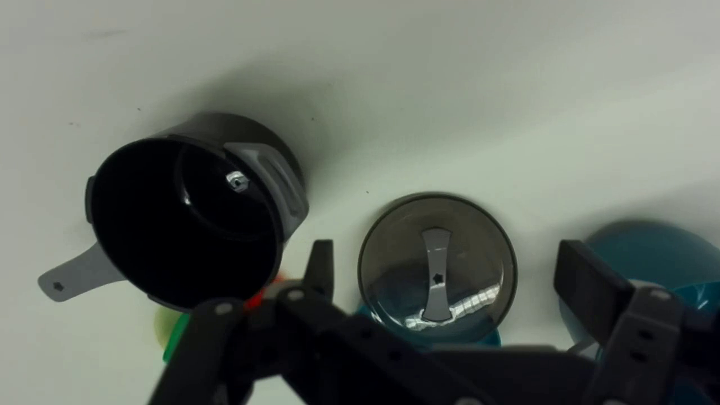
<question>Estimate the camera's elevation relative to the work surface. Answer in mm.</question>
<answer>The camera is at 283 mm.</answer>
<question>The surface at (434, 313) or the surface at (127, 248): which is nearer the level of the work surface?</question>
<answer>The surface at (434, 313) is lower.</answer>
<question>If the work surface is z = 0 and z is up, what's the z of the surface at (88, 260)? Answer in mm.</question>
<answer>It's 76 mm up.</answer>
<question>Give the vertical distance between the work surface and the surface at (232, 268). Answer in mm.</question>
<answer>Its height is 44 mm.</answer>
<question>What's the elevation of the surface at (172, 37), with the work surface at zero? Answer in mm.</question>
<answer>It's 0 mm up.</answer>
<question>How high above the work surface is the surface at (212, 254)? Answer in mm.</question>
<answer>Its height is 31 mm.</answer>
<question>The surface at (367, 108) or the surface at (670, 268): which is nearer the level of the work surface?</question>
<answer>It's the surface at (367, 108).</answer>
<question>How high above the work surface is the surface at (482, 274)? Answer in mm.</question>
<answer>It's 16 mm up.</answer>
